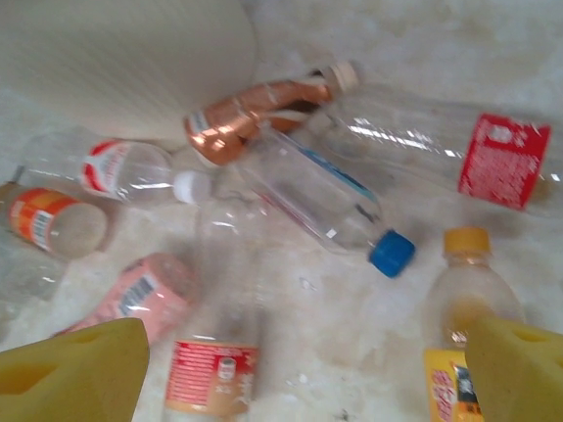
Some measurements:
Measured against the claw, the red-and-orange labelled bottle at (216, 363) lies left.
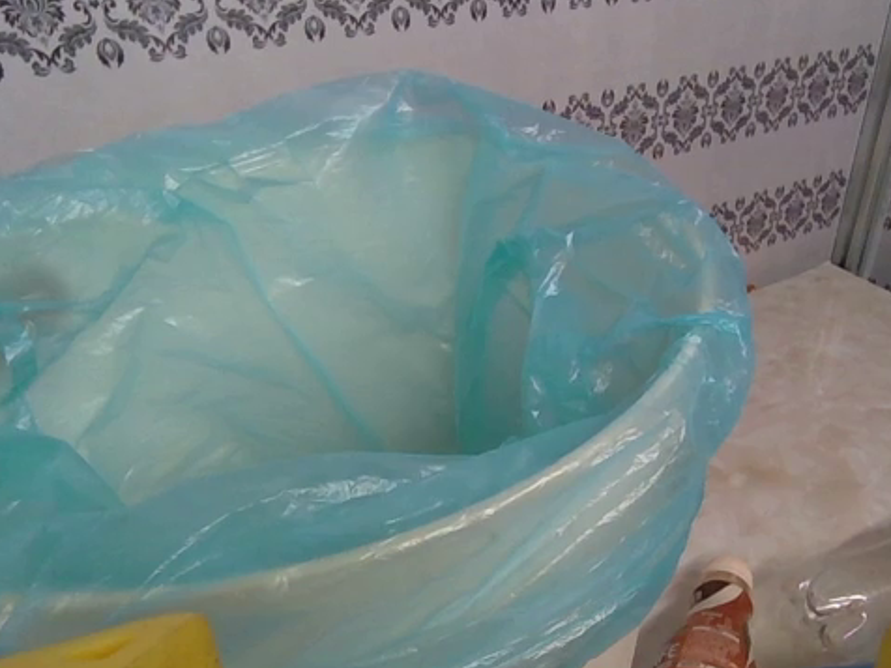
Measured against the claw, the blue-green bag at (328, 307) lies left.
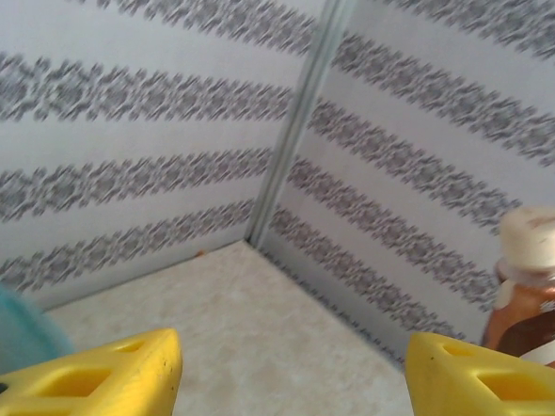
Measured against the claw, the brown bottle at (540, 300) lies right.
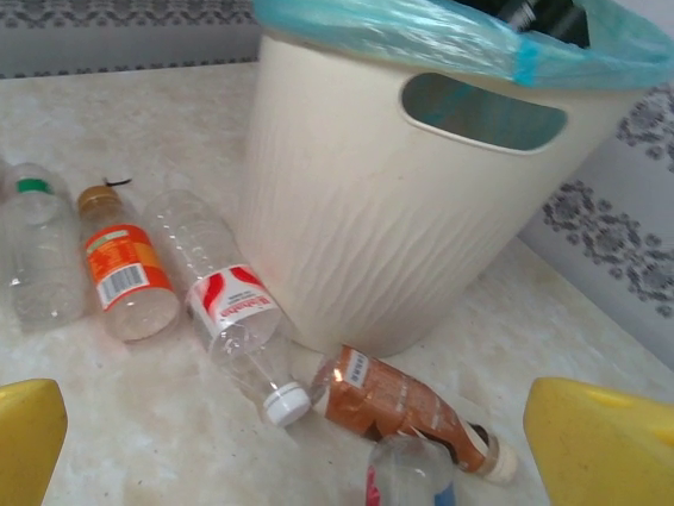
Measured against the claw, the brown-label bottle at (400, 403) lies right.
